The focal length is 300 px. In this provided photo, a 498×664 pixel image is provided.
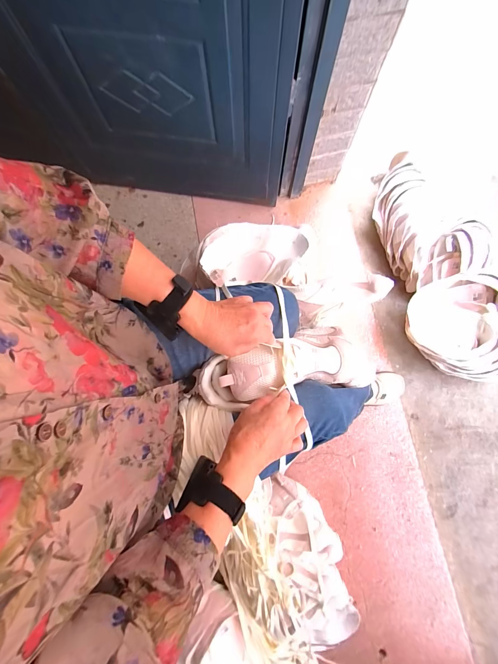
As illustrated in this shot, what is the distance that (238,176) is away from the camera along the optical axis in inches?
34.25

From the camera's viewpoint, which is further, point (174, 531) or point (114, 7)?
point (114, 7)

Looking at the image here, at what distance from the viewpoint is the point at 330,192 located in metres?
1.021

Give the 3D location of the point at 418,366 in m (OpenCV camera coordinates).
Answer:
(0.522, 0.107, 0.922)

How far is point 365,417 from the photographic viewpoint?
2.853 feet

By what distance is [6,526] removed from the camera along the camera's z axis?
6.35 inches

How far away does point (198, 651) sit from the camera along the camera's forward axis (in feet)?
2.128

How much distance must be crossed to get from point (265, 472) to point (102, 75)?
2.759 ft

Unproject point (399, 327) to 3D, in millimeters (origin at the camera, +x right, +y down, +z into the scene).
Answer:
(482, -15, 961)

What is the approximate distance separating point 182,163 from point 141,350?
2.229ft

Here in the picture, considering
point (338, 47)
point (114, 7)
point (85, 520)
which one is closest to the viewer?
point (85, 520)

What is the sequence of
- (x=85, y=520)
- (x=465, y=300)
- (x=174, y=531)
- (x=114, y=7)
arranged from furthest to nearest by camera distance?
1. (x=465, y=300)
2. (x=114, y=7)
3. (x=174, y=531)
4. (x=85, y=520)

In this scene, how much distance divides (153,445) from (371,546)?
786 millimetres

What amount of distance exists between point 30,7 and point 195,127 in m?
0.333

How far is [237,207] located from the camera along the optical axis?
1.017 metres

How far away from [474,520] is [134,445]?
1007 mm

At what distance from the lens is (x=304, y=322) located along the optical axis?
0.590 metres

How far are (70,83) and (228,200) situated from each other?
0.483m

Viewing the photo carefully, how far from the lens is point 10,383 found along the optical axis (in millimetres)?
186

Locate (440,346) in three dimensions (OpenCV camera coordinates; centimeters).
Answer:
(50.4, 3.7, 79.0)

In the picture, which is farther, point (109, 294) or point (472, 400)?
point (472, 400)

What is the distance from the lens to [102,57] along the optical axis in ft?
1.948

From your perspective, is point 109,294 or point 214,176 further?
point 214,176
